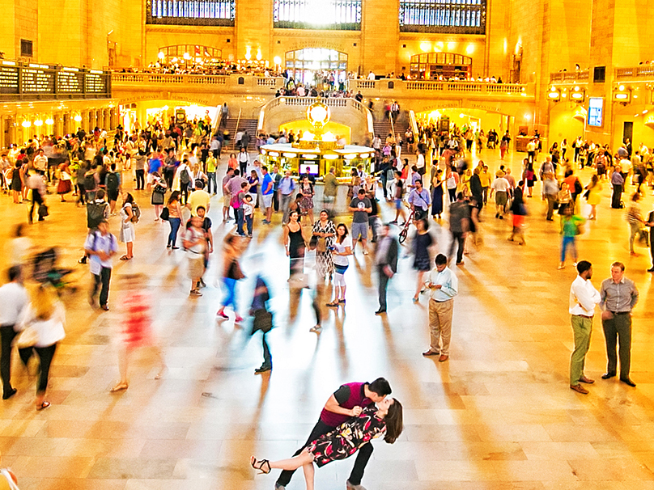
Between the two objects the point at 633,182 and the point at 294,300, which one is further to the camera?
the point at 633,182

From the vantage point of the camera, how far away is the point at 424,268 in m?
9.27

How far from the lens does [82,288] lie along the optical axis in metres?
10.2

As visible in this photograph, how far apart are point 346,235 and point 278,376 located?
2581 mm

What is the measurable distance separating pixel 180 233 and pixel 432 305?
5.80 metres

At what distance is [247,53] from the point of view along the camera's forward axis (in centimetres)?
4487

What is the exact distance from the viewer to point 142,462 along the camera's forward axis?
18.3 feet

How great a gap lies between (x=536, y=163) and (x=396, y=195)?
1296 cm

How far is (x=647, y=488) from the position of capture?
17.6 feet

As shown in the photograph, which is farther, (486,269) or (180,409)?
(486,269)

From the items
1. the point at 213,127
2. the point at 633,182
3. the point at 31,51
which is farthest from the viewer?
the point at 213,127

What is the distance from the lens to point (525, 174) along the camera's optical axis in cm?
1824

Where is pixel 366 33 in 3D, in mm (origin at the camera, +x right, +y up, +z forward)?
(2450, 13238, 45187)

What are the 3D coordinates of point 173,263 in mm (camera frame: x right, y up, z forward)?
(-2343, -234, 11576)

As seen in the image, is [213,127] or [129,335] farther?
[213,127]

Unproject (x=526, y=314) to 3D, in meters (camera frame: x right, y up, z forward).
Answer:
(2.45, -0.82, 9.31)

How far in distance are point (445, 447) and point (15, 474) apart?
3.08m

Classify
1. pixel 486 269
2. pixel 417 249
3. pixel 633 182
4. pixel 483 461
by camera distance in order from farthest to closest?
pixel 633 182, pixel 486 269, pixel 417 249, pixel 483 461

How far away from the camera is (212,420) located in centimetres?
628

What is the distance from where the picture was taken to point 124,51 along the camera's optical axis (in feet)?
140

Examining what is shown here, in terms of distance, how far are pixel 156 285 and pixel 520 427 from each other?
18.6 feet

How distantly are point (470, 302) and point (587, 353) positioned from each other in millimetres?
2270

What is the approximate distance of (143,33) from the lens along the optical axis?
149 feet
